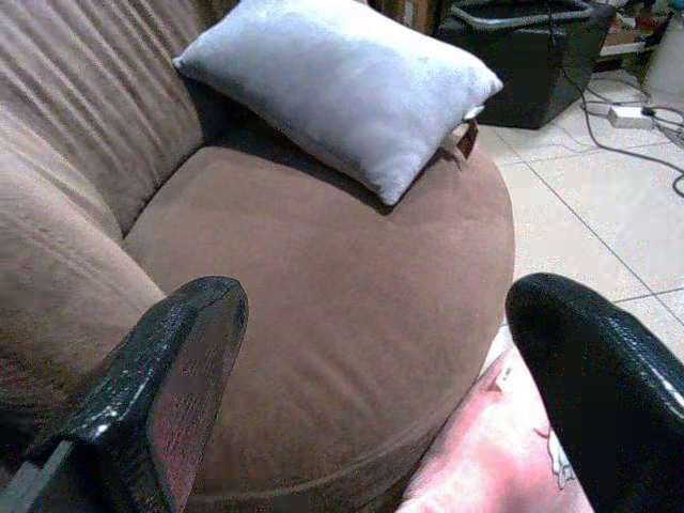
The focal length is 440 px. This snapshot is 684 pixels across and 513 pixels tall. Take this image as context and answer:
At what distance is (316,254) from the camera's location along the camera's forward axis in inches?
19.96

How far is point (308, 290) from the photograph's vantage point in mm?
475

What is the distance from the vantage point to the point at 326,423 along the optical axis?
1.307 ft

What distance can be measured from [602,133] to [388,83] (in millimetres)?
1282

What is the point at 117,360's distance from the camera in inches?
2.54

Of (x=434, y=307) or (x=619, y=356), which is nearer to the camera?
(x=619, y=356)

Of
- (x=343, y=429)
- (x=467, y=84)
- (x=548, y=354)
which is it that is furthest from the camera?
(x=467, y=84)

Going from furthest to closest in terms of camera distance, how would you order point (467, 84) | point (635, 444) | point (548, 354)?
point (467, 84)
point (548, 354)
point (635, 444)

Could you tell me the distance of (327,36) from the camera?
1.828 feet

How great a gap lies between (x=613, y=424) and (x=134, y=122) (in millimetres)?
641

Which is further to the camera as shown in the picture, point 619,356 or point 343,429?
point 343,429

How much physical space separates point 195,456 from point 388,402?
359mm

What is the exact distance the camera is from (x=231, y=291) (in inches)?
3.72

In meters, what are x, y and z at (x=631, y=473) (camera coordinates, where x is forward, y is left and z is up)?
(0.066, -0.044, -0.033)

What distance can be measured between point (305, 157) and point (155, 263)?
259 mm

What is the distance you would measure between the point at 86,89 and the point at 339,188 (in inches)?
12.91

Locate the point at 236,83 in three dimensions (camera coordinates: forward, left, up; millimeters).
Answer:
(612, 150, 243)

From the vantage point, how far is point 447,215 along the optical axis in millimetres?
560

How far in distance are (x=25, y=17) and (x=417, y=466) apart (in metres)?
0.64

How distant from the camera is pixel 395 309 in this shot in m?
0.46

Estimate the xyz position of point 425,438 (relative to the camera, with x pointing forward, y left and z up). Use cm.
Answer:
(43.5, -8.2, -18.2)

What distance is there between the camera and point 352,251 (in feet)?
1.66

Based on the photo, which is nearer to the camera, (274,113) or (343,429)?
(343,429)
